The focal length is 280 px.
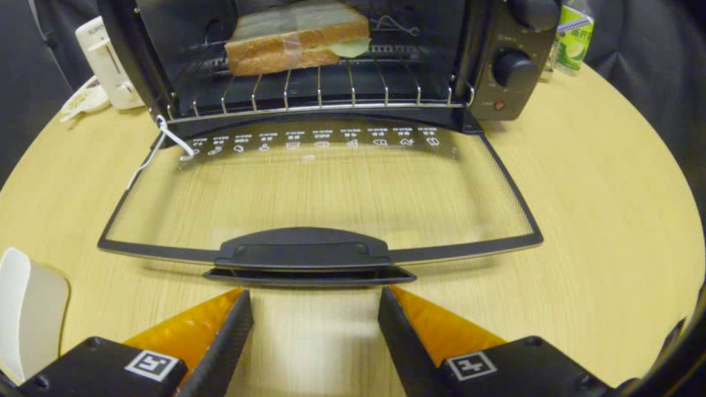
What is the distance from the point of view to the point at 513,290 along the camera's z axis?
158 millimetres

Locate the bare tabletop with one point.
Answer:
[611,230]

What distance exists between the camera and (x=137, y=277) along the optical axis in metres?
0.154

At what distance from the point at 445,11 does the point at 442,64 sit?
0.057 metres

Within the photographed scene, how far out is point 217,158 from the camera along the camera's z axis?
228mm

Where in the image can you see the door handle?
[307, 252]

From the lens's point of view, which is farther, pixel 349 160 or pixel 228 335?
pixel 349 160

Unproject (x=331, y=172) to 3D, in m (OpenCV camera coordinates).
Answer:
(-0.016, -0.023, 0.220)

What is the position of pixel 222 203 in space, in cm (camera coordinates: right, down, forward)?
(-9.8, 0.5, 19.9)

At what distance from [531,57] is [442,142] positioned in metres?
0.123

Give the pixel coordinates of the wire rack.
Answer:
(320, 93)

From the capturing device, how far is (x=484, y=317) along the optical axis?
148 mm

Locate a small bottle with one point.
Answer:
(574, 32)

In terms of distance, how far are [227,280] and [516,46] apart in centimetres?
27.7

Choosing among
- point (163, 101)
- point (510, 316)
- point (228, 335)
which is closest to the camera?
point (228, 335)

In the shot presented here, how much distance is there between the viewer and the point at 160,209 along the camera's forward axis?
19.2 cm

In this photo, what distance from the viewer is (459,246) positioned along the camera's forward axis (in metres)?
0.143

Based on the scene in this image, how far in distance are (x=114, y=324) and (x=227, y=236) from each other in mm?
123

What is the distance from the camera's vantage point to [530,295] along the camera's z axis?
0.154 meters

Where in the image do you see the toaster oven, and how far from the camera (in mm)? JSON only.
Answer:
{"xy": [329, 27], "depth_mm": 168}

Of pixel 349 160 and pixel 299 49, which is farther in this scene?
pixel 349 160

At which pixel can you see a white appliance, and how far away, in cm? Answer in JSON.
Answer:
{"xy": [108, 61], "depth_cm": 19.7}

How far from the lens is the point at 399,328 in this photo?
113 millimetres
